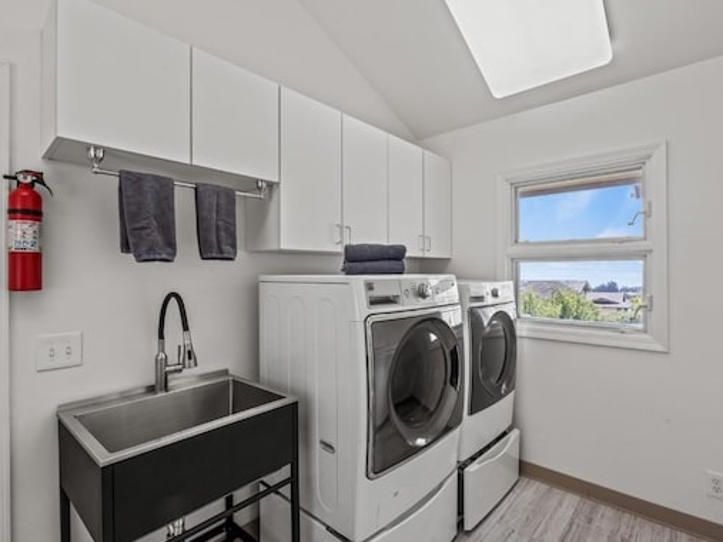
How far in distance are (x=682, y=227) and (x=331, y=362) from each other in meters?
1.92

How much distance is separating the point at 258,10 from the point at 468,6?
3.75ft

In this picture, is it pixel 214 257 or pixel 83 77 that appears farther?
pixel 214 257

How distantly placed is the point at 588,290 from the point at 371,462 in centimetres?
175

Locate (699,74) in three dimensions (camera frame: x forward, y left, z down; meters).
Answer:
(1.86, -1.73, -1.00)

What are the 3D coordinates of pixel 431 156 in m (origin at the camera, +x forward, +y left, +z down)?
(2.76, -0.51, -0.82)

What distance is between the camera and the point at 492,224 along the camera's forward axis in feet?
8.86

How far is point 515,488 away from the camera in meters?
2.40

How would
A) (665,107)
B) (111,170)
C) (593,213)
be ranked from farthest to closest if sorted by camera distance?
(593,213)
(665,107)
(111,170)

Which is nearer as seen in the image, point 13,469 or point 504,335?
point 13,469

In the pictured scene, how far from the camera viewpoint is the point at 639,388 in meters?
2.08

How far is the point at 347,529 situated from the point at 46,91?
6.29 ft

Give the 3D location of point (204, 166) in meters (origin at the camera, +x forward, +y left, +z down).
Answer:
(1.60, 0.61, -0.41)

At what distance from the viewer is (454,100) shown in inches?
104

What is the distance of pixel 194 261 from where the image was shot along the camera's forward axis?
191cm

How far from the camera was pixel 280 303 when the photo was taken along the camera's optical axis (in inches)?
73.2

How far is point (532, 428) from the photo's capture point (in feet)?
8.19

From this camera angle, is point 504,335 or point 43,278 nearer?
point 43,278

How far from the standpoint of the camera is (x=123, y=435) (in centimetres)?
164

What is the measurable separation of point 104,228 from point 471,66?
2137 millimetres

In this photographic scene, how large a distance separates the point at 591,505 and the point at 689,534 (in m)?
0.46

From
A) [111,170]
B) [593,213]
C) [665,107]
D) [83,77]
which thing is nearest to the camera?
[83,77]

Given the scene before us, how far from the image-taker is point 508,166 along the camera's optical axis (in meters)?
2.61
